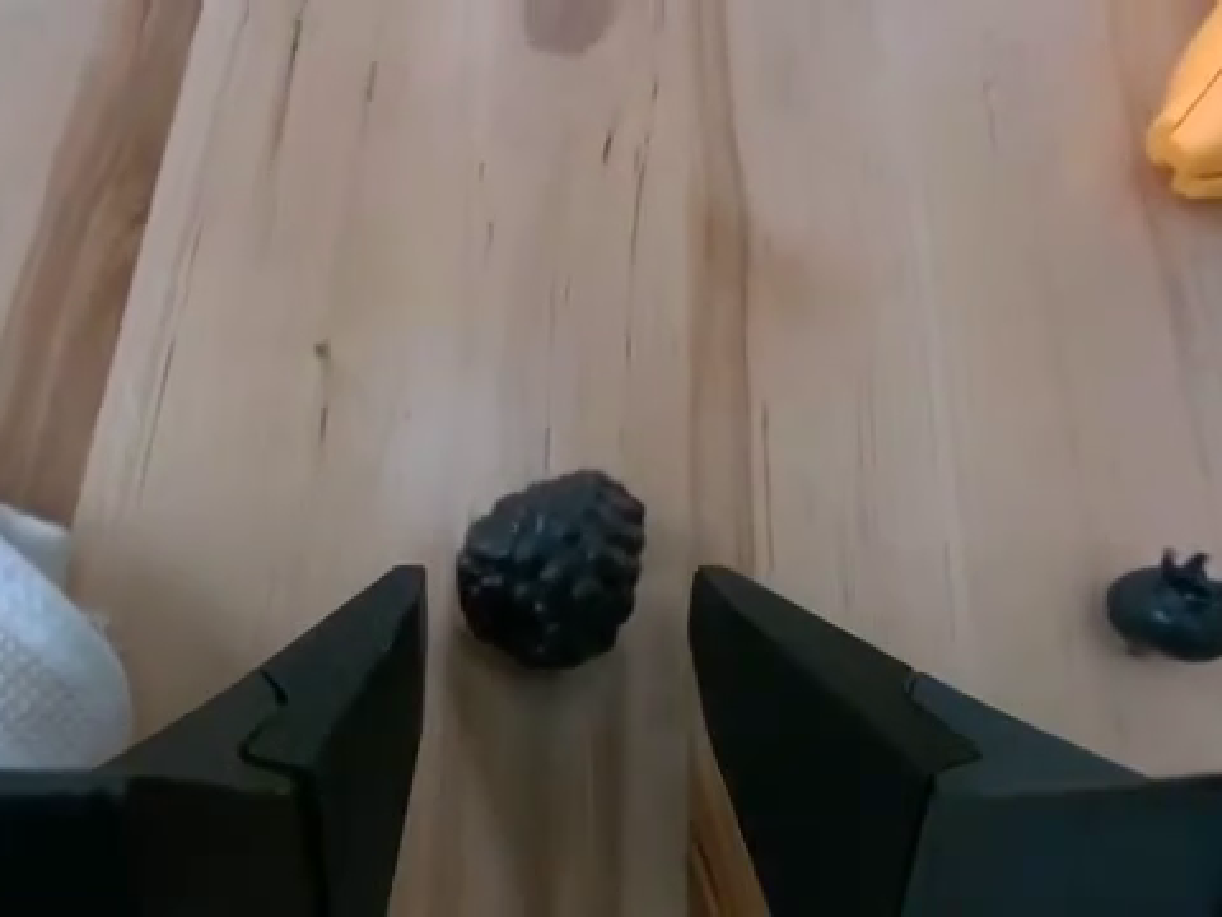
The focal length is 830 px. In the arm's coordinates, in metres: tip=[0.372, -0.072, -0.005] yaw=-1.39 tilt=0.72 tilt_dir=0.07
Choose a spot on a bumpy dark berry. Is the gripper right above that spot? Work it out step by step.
Bumpy dark berry: pixel (553, 569)
Going straight down, the gripper lands at: (575, 609)
Offset right in the image: about -0.005 m
Offset up in the image: about 0.003 m
Image right, in the arm's axes = (cos(yaw), sin(yaw)) = (cos(-1.39), sin(-1.39)) = (0.180, -0.984)
Image up, in the arm's axes = (-sin(yaw), cos(yaw)) = (0.984, 0.180)
Move = offset right * image right + offset up * image up = -0.005 * (0.180, -0.984) + 0.003 * (0.984, 0.180) = (0.002, 0.005) m
Goal = tip + move = (0.372, -0.072) + (0.002, 0.005) = (0.374, -0.067) m
Distance to move = sqrt(0.002^2 + 0.005^2) = 0.005 m
Lined up (within 0.02 m)? 0.005 < 0.02, so yes
